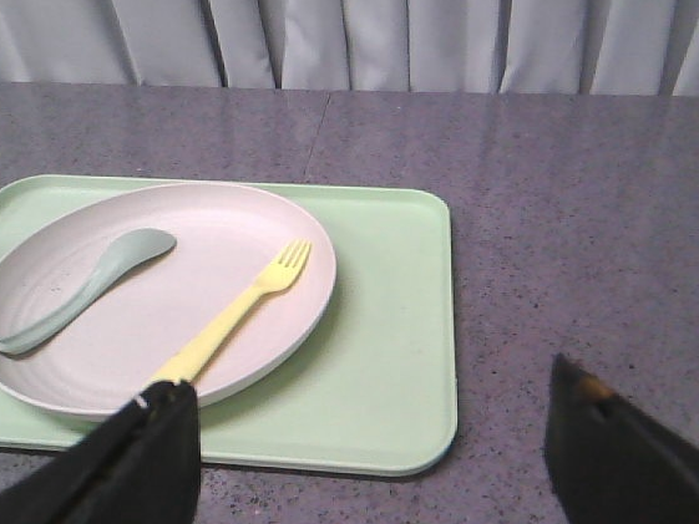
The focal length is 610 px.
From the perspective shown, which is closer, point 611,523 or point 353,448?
point 611,523

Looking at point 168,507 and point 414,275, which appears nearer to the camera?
point 168,507

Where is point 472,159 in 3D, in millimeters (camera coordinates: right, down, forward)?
(115, -95, 570)

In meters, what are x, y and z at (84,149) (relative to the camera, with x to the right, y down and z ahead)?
(-0.259, -0.110, 0.605)

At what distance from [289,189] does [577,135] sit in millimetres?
295

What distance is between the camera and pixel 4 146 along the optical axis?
61.4cm

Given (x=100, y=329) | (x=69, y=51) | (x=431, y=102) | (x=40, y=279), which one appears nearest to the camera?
(x=100, y=329)

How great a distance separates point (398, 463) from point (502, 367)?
0.09 meters

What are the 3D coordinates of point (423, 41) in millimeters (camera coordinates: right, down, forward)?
(80, -241, 669)

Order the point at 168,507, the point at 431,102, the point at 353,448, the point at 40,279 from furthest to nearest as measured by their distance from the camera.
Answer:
1. the point at 431,102
2. the point at 40,279
3. the point at 353,448
4. the point at 168,507

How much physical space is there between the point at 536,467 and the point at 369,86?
50.5 cm

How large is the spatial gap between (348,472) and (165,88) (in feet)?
1.84

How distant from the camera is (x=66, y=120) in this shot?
659mm

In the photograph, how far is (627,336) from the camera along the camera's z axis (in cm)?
38.5

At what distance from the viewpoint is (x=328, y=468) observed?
1.022 feet

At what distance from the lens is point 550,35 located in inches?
25.44

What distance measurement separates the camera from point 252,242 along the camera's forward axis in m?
0.46

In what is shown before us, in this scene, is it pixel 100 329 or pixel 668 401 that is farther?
pixel 100 329

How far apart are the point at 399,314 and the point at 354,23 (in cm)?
39.9

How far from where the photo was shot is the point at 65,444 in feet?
1.05

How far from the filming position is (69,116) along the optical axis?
0.67 meters

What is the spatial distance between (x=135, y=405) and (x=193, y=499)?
2.5cm

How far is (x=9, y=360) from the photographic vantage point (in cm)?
36.6
